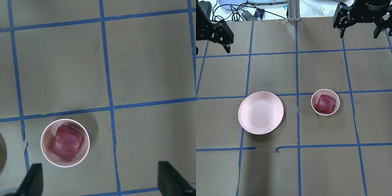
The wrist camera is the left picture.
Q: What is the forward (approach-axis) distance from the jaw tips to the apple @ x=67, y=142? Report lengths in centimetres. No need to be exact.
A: 29 cm
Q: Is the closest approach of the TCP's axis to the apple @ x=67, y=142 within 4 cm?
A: no
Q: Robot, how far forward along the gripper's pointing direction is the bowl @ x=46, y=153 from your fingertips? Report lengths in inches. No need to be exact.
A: 12 in
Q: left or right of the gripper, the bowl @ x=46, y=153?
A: left
